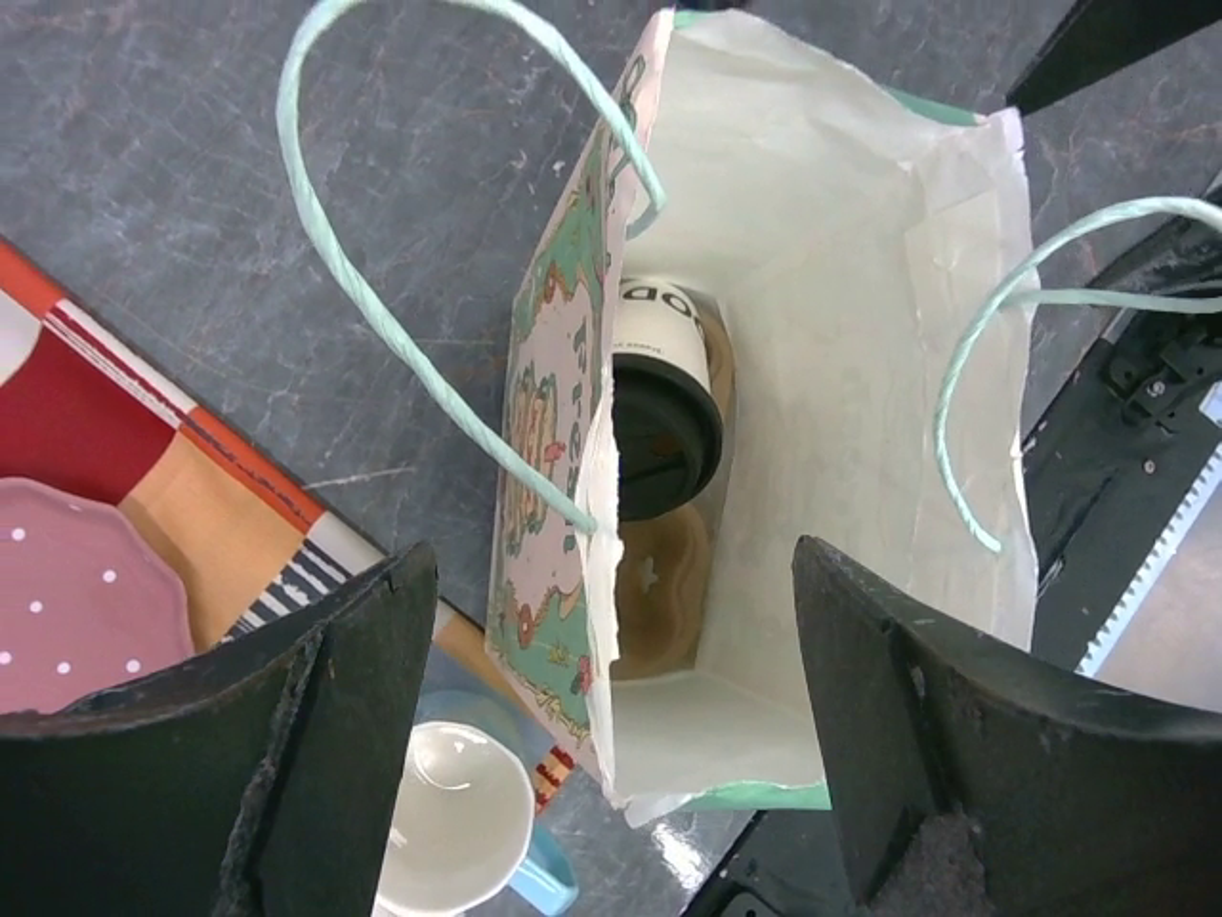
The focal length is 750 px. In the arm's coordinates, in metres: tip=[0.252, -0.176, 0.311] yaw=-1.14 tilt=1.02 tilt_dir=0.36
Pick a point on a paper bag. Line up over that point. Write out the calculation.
Paper bag: at (850, 218)
Going straight down, the gripper lands at: (597, 556)
Error right in the image ≈ 0.107 m
Error up in the image ≈ 0.134 m
Image right, in the arm's axes = (cos(yaw), sin(yaw)) = (cos(-1.14), sin(-1.14)) = (0.418, -0.909)
Image up, in the arm's axes = (-sin(yaw), cos(yaw)) = (0.909, 0.418)
Move = error right × image right + error up × image up = 0.107 × (0.418, -0.909) + 0.134 × (0.909, 0.418) = (0.167, -0.041) m
Target = tip + move = (0.252, -0.176) + (0.167, -0.041) = (0.419, -0.217) m
Distance to move = √(0.167² + (-0.041)²) = 0.172 m
Already lined up (within 0.02 m)? 0.172 ≥ 0.02, so no
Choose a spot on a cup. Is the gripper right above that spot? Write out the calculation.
Cup: at (464, 839)
Going straight down, the gripper lands at: (597, 556)
Error right in the image ≈ -0.045 m
Error up in the image ≈ -0.128 m
Image right, in the arm's axes = (cos(yaw), sin(yaw)) = (cos(-1.14), sin(-1.14)) = (0.418, -0.909)
Image up, in the arm's axes = (-sin(yaw), cos(yaw)) = (0.909, 0.418)
Move = error right × image right + error up × image up = -0.045 × (0.418, -0.909) + (-0.128) × (0.909, 0.418) = (-0.135, -0.013) m
Target = tip + move = (0.252, -0.176) + (-0.135, -0.013) = (0.117, -0.189) m
Distance to move = √((-0.135)² + (-0.013)²) = 0.136 m
Lined up (within 0.02 m)? 0.136 ≥ 0.02, so no
